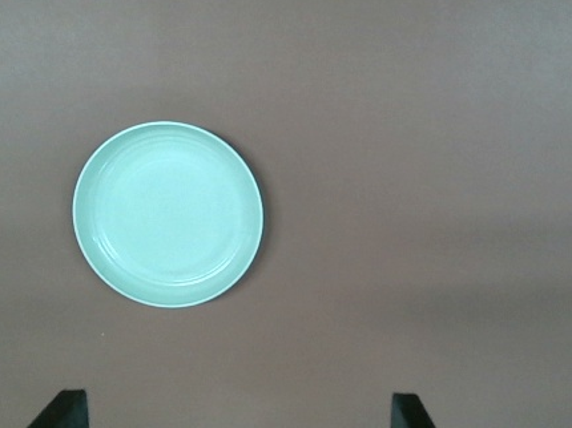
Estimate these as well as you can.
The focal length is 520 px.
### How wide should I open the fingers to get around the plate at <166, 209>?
198 mm

